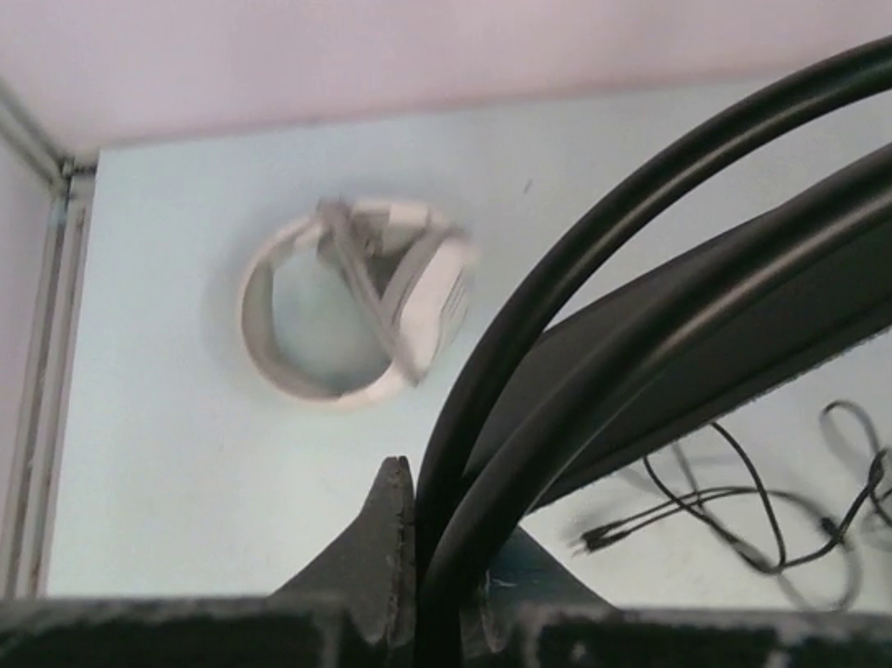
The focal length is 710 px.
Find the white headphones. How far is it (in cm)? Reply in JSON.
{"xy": [402, 255], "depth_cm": 55.9}
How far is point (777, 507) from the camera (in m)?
0.562
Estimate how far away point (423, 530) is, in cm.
10.2
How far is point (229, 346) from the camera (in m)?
0.643
